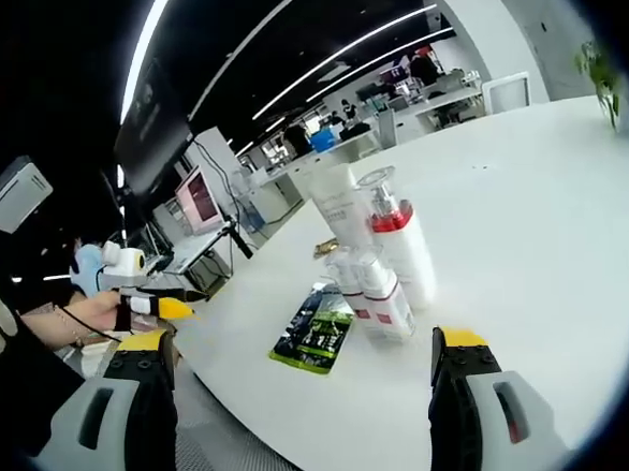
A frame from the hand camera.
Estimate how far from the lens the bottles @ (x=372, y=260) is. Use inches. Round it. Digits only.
7
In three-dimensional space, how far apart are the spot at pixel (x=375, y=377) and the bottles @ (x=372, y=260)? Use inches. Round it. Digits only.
5
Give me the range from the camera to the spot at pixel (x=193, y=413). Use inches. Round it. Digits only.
9
